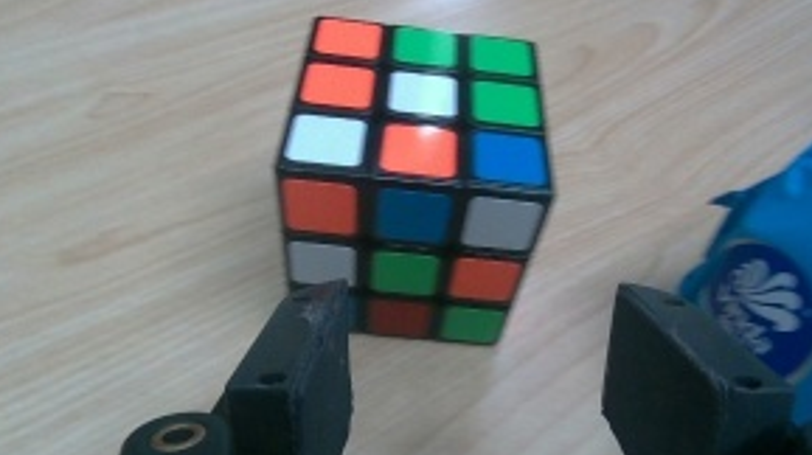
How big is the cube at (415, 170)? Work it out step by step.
Actual size ≈ 7.5 cm
Edges: (395, 336), (432, 32)
Size in the image = √((432 − 395)² + (336 − 32)²) = 306 px
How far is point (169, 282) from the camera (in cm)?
16.7
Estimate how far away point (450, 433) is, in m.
0.150
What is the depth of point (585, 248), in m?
0.191
